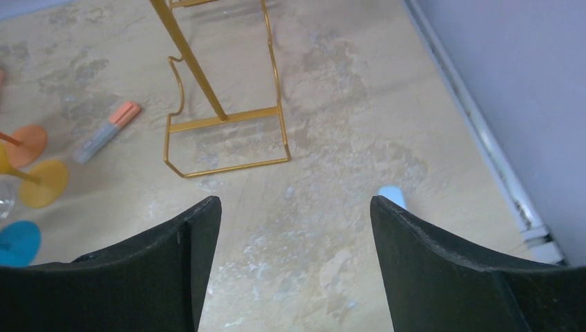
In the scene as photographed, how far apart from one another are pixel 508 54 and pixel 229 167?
37.6 cm

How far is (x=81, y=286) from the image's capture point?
0.177 ft

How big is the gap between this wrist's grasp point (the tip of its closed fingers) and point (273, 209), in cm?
23.8

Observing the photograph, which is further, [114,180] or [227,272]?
[114,180]

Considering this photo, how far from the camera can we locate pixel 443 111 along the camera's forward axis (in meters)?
0.405

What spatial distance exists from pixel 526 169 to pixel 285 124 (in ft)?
1.037

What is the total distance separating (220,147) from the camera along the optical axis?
42.5cm

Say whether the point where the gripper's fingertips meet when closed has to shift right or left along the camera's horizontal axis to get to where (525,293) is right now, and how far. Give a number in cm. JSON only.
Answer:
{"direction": "right", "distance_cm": 4.0}

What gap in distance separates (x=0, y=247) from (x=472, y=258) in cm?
56.5

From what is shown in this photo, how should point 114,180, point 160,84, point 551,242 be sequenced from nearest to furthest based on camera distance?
point 551,242, point 114,180, point 160,84

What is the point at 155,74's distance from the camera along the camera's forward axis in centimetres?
48.9

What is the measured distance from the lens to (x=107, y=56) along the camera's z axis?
1.698ft

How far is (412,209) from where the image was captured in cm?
36.3

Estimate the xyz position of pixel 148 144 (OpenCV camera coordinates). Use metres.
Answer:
(-0.221, -0.039, 0.441)

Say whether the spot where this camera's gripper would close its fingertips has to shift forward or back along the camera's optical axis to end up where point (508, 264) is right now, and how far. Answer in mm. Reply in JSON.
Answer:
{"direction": "back", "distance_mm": 84}

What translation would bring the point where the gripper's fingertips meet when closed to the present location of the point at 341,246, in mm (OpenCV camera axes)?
(53, 75, 207)

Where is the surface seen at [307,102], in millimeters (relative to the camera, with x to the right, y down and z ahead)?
(13, -99, 435)

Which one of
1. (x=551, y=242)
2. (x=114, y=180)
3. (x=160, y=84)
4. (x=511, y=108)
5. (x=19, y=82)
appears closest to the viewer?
(x=551, y=242)

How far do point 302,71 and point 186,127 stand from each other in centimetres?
19.2

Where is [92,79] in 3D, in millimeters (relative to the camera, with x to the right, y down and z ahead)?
(-349, -154, 501)

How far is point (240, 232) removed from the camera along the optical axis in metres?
0.377

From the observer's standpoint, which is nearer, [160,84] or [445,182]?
[445,182]

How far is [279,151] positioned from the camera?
0.412 m

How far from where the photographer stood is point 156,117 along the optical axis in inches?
17.98

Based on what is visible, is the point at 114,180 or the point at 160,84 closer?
the point at 114,180

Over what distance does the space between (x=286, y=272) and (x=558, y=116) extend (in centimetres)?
34.2
